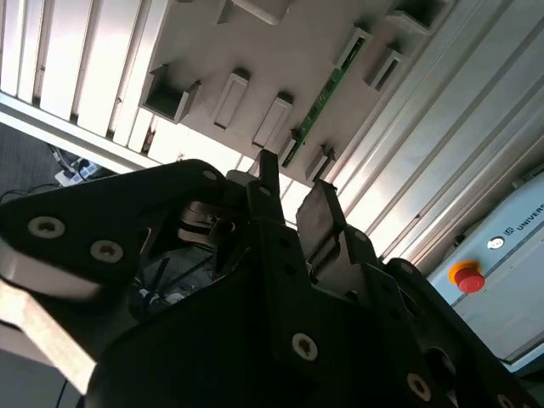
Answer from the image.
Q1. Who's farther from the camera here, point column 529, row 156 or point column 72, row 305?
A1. point column 529, row 156

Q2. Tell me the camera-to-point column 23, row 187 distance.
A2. about 1.376 meters

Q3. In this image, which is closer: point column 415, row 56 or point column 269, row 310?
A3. point column 269, row 310

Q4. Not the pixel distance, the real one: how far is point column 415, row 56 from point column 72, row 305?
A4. about 0.336 meters

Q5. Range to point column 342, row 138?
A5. about 0.347 meters

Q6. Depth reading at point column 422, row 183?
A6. about 0.377 meters

